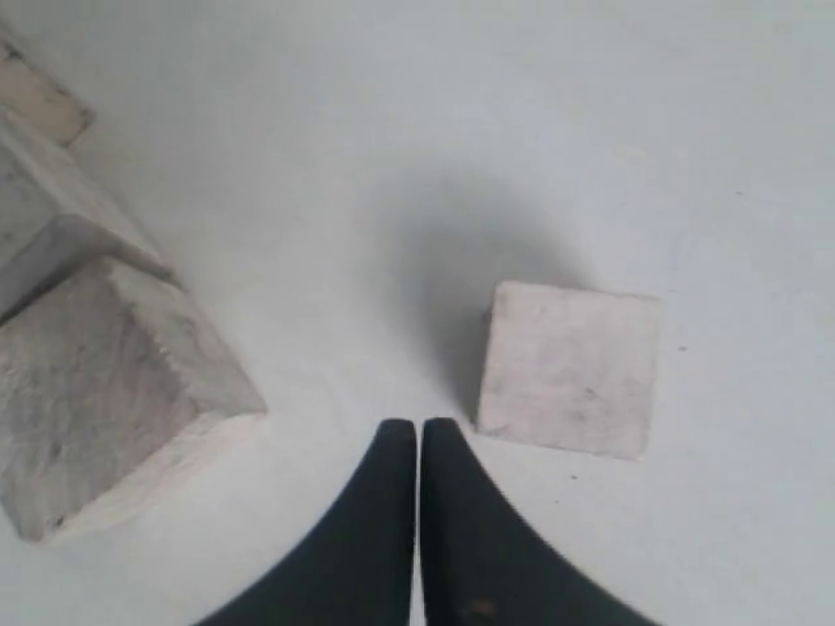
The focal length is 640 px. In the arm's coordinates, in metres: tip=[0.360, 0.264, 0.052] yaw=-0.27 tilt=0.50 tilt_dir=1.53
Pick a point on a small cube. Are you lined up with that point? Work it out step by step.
Small cube: at (569, 371)
Spot straight below the gripper: (437, 426)
Error right in the image ~ 0.034 m
Error up in the image ~ 0.018 m
Image right, in the arm's axes = (cos(yaw), sin(yaw)) = (cos(-0.27), sin(-0.27)) = (0.964, -0.267)
Image up, in the arm's axes = (-sin(yaw), cos(yaw)) = (0.267, 0.964)
Move = error right * image right + error up * image up = 0.034 * (0.964, -0.267) + 0.018 * (0.267, 0.964) = (0.038, 0.008) m
New position = tip + move = (0.360, 0.264) + (0.038, 0.008) = (0.398, 0.272) m
Length of the move = sqrt(0.038**2 + 0.008**2) = 0.039 m
Lined up (within 0.02 m)? 0.039 >= 0.02, so no
